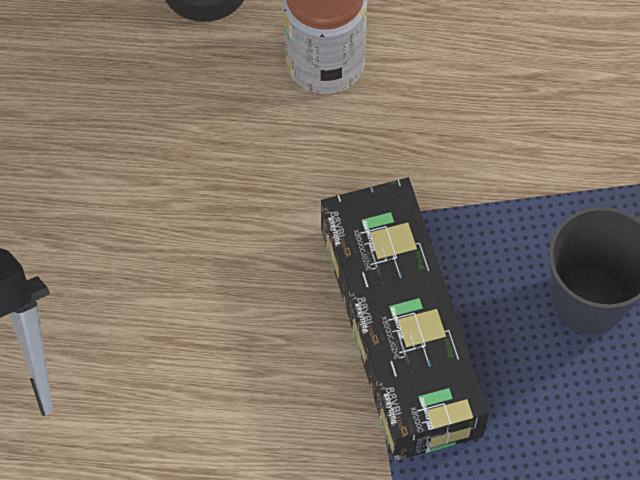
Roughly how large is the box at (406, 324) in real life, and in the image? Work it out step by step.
Physical size ≈ 22.1 cm
Edge pixels: (364, 189), (444, 447)
Apparent size = √((444 - 364)² + (447 - 189)²) = 270 px
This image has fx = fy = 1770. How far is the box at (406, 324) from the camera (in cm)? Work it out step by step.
Depth = focal length · physical size / apparent size = 1770 · 22.1 / 270 = 144.9 cm
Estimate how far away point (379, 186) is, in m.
1.46
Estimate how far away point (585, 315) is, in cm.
141.6
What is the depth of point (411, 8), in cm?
160.5
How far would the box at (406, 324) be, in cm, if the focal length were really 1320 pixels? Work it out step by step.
Depth = focal length · physical size / apparent size = 1320 · 22.1 / 270 = 108.0 cm
